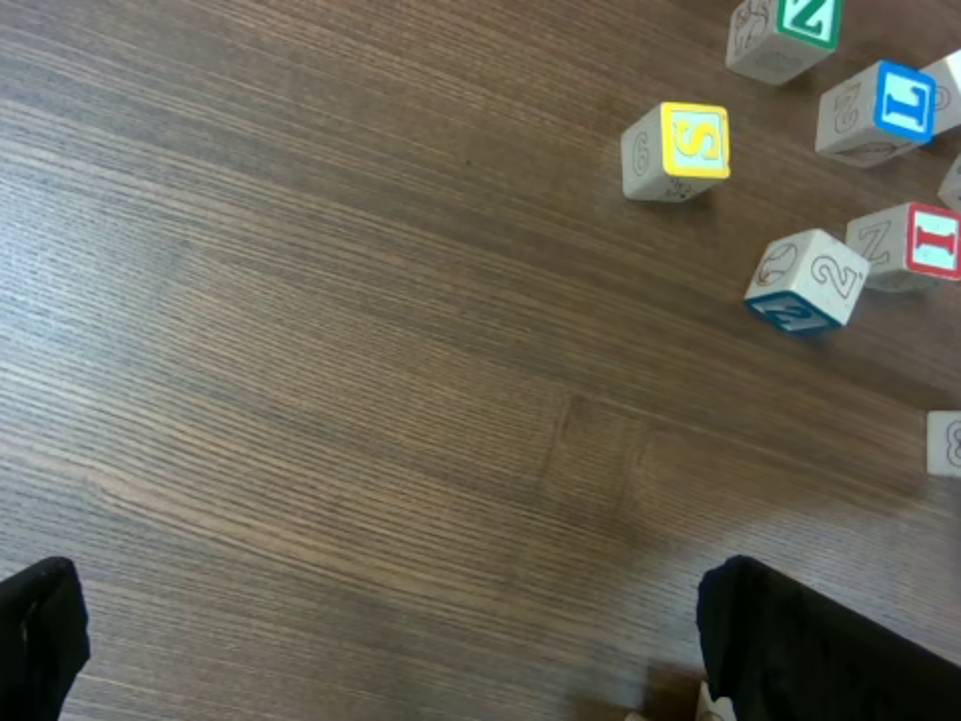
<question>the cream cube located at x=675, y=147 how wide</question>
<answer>4.1 centimetres</answer>
